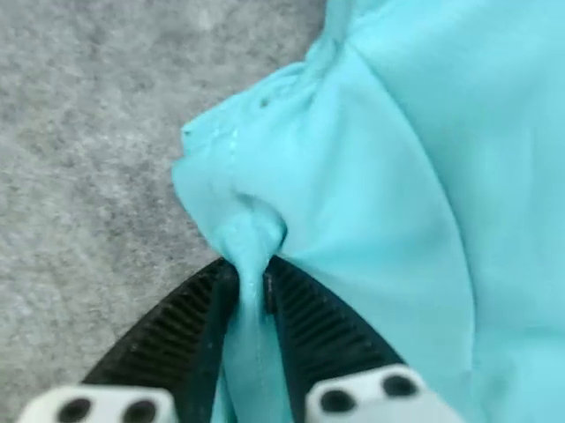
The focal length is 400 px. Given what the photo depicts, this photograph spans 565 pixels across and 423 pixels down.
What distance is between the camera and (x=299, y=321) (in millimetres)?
98

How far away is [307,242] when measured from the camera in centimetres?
12.1

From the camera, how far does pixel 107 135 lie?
0.341ft

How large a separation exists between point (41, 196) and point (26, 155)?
12 mm

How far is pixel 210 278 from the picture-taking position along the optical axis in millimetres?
112

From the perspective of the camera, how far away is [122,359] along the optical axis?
0.086 metres

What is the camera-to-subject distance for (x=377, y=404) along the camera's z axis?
0.239 ft

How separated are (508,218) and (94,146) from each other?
0.120m

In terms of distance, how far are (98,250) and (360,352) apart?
81 mm

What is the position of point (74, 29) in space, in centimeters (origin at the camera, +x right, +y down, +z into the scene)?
(-4.7, -4.1, 9.3)

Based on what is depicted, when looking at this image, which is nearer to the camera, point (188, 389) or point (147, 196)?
point (188, 389)

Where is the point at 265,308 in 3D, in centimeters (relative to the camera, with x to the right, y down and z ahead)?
(-0.4, 3.1, 12.1)

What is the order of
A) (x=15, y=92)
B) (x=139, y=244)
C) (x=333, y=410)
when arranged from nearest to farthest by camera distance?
(x=333, y=410), (x=15, y=92), (x=139, y=244)

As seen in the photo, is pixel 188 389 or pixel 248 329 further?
pixel 248 329

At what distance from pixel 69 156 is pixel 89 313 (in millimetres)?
55

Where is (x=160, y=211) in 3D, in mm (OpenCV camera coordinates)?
(-34, 1, 115)

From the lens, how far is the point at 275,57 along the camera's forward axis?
99 mm

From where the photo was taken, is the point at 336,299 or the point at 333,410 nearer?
the point at 333,410

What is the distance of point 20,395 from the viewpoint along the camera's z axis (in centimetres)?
14.8

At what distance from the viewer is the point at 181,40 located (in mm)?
95

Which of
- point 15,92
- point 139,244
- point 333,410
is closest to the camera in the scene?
point 333,410
